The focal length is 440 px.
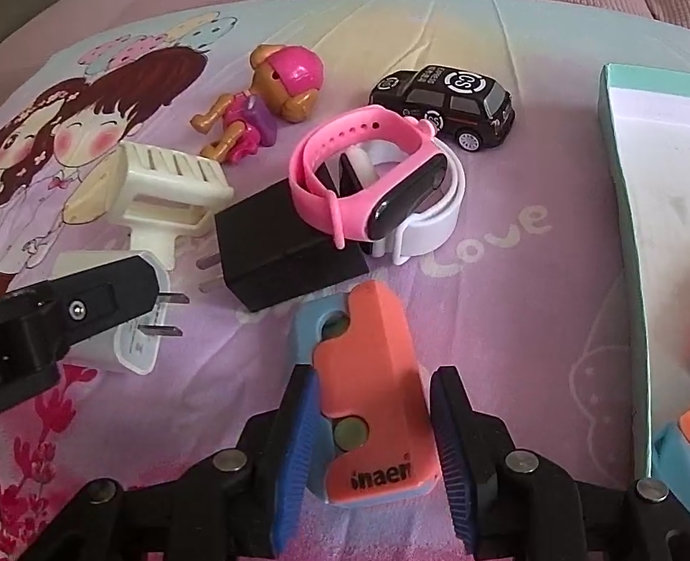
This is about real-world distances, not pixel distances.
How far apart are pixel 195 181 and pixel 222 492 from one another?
13.4 centimetres

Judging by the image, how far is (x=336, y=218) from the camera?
0.421ft

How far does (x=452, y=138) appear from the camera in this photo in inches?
7.62

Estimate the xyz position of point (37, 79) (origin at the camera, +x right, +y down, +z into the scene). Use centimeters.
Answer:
(-39.8, -25.0, 42.0)

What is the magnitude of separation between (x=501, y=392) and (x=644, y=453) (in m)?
0.052

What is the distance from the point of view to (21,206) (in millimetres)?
262

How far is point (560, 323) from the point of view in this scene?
13.8 cm

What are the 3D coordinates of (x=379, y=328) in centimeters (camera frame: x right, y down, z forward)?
(1.0, 1.4, 12.8)

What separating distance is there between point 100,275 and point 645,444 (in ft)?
0.507

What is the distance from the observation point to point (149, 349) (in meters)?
0.146

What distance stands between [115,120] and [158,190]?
0.170 metres

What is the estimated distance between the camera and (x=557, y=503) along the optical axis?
6.4 centimetres

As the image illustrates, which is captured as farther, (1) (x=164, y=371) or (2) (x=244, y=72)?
(2) (x=244, y=72)

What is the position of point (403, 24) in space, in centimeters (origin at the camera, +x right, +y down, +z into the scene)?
(3.9, -17.8, 26.8)

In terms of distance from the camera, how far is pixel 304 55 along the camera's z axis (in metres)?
0.211

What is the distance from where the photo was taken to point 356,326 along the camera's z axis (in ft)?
0.428

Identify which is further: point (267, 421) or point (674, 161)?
point (674, 161)

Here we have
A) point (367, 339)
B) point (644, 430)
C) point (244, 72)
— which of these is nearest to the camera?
point (644, 430)

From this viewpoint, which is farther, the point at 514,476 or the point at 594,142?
the point at 594,142

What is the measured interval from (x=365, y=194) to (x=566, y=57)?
0.187 meters

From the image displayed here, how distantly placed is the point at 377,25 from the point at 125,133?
19.2cm

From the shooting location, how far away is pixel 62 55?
1.477 feet

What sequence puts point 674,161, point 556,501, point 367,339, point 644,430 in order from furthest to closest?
1. point 674,161
2. point 367,339
3. point 644,430
4. point 556,501
